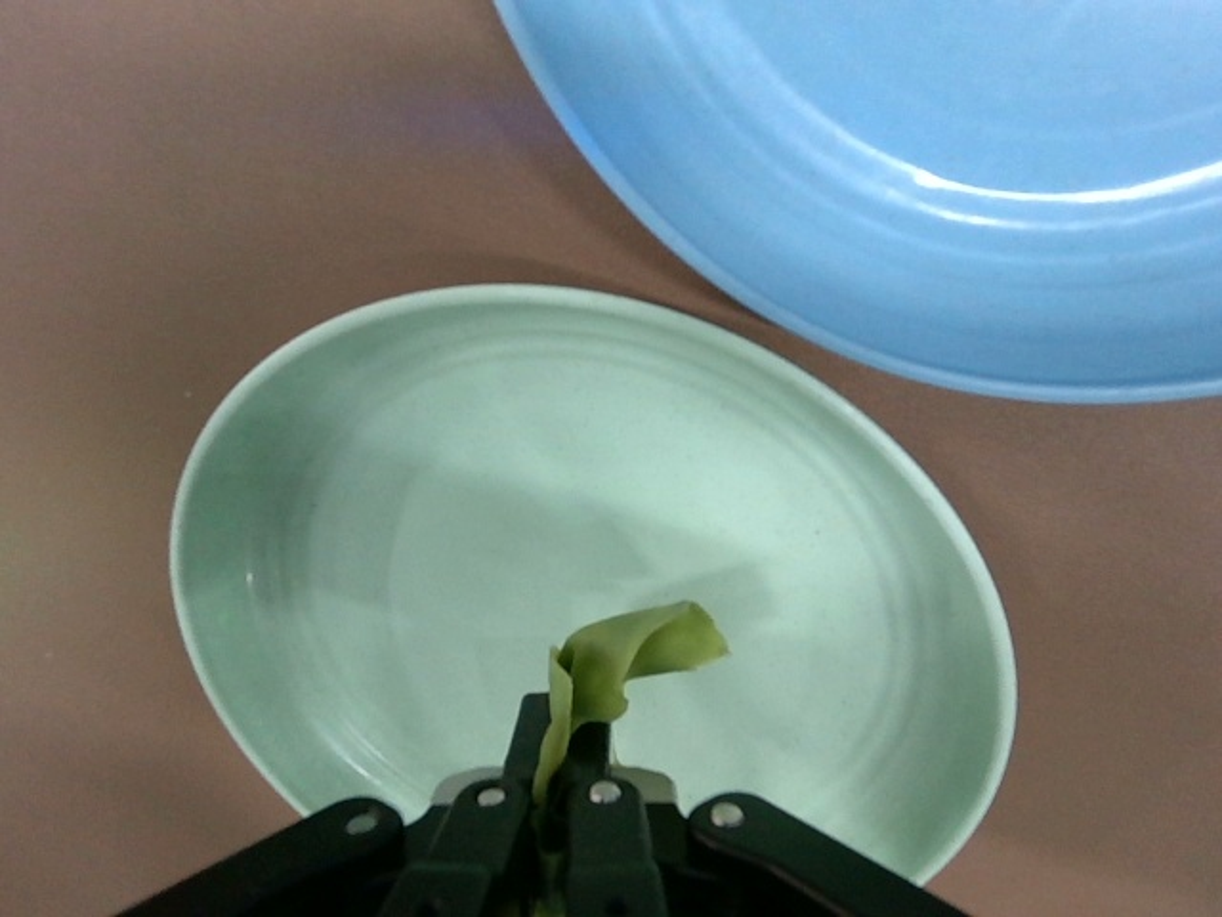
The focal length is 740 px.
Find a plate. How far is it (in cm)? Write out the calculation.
Pixel: (468, 472)
Edges: (175, 521), (1001, 611)
Span in the image = sqrt((1001 - 175)**2 + (611 - 521)**2) = 831 px
Physical span ~ 18.1 cm
Distance = focal length * physical span / span in the image = 740 * 18.1 / 831 = 16.1 cm
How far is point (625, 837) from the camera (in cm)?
10.2
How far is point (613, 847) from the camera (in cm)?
9.9
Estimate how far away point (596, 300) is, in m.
0.126
